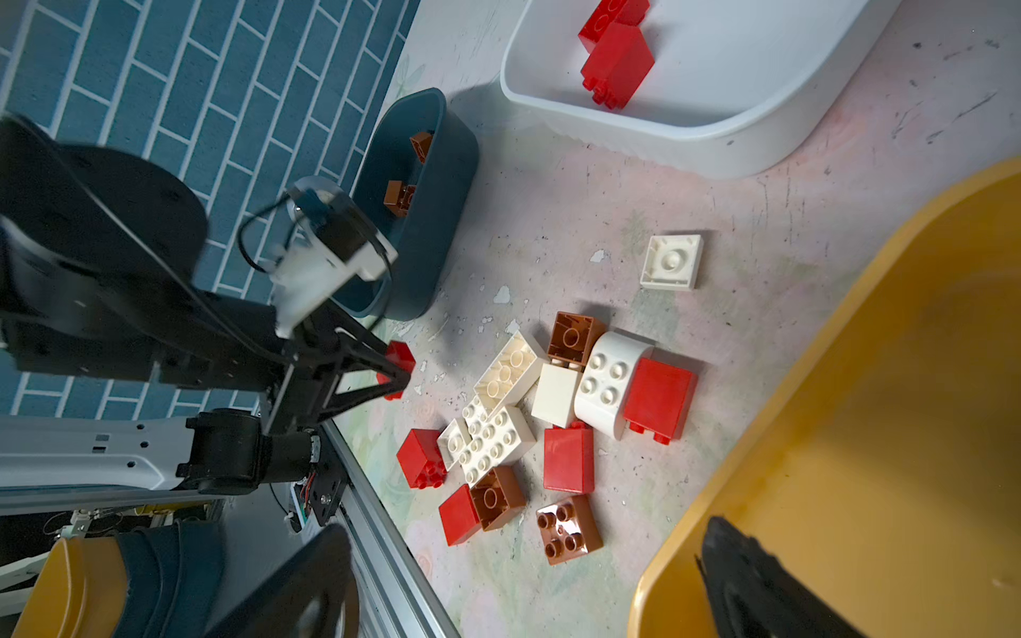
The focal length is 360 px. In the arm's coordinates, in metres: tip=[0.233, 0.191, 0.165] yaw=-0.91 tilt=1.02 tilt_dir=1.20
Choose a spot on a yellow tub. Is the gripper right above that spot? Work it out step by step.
Yellow tub: at (870, 475)
Where the gripper would land: (687, 503)
Gap right in the image: about 0.081 m
Gap up in the image: about 0.014 m
Image right, in the arm's axes = (cos(yaw), sin(yaw)) = (cos(-0.91), sin(-0.91)) = (0.614, -0.790)
Image up, in the arm's axes = (-sin(yaw), cos(yaw)) = (0.790, 0.614)
Move = gap right * image right + gap up * image up = 0.081 * (0.614, -0.790) + 0.014 * (0.790, 0.614) = (0.061, -0.055) m
Goal = tip + move = (0.233, 0.191) + (0.061, -0.055) = (0.294, 0.136) m
Distance to move = sqrt(0.061^2 + (-0.055)^2) = 0.082 m
Lined up (within 0.02 m)? 0.082 >= 0.02, so no
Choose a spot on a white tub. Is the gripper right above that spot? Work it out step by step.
White tub: at (756, 63)
Where the gripper would land: (687, 503)
Gap right in the image: about 0.086 m
Gap up in the image: about 0.249 m
Image right, in the arm's axes = (cos(yaw), sin(yaw)) = (cos(-0.91), sin(-0.91)) = (0.614, -0.790)
Image up, in the arm's axes = (-sin(yaw), cos(yaw)) = (0.790, 0.614)
Move = gap right * image right + gap up * image up = 0.086 * (0.614, -0.790) + 0.249 * (0.790, 0.614) = (0.250, 0.085) m
Goal = tip + move = (0.233, 0.191) + (0.250, 0.085) = (0.483, 0.276) m
Distance to move = sqrt(0.250^2 + 0.085^2) = 0.264 m
Lined up (within 0.02 m)? 0.264 >= 0.02, so no
